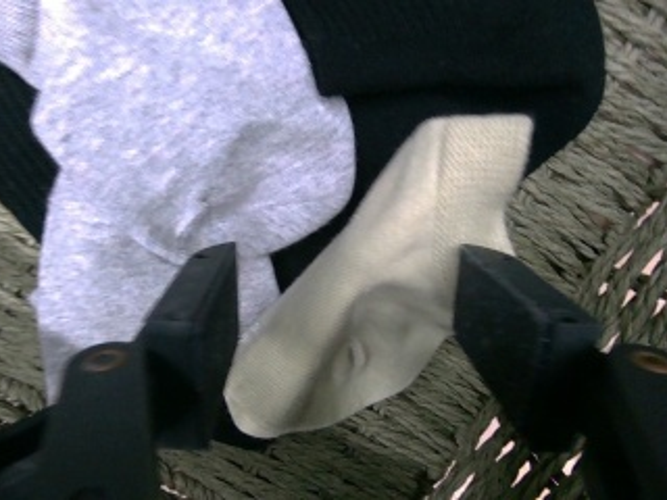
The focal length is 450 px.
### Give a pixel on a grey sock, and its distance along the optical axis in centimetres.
<169, 146>, 11.6cm

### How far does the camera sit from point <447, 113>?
~13.6cm

